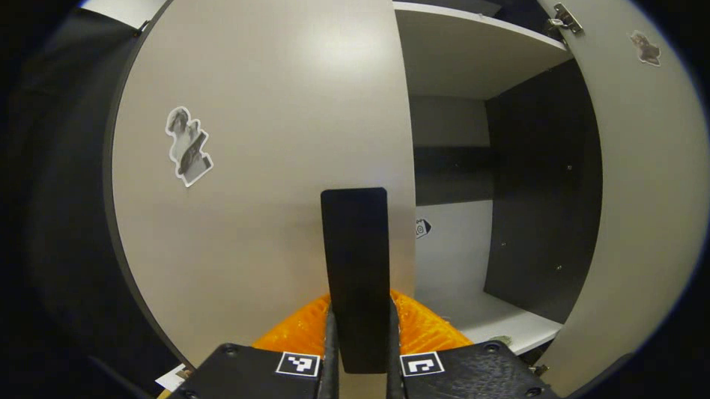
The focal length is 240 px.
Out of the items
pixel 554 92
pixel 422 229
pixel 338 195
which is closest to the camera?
pixel 338 195

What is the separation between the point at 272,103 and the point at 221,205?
0.080 meters

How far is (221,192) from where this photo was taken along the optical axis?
0.136m

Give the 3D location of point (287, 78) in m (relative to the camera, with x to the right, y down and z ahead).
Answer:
(-0.044, -0.087, 0.131)

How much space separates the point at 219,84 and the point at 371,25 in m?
0.119

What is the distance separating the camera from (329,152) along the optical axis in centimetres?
13.8

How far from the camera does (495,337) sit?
25.5 cm

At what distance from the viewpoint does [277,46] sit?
0.419 ft

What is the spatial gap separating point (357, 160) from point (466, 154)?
1.170 feet

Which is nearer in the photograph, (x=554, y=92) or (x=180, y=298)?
(x=180, y=298)

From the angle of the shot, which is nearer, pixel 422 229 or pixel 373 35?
pixel 373 35

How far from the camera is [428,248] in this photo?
17.40 inches

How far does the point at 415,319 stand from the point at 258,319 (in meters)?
0.117

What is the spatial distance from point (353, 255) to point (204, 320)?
6.20 inches

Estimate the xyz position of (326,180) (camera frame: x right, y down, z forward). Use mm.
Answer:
(-17, -12, 140)

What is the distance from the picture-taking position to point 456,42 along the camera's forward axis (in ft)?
0.637

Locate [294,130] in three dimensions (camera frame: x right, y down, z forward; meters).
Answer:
(-0.037, -0.047, 0.135)

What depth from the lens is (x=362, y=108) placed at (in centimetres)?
13.6

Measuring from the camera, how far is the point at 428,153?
16.41 inches

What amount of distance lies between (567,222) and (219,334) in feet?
1.342

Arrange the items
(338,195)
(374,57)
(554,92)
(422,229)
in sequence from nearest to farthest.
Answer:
(338,195)
(374,57)
(554,92)
(422,229)

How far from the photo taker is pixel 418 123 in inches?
16.08
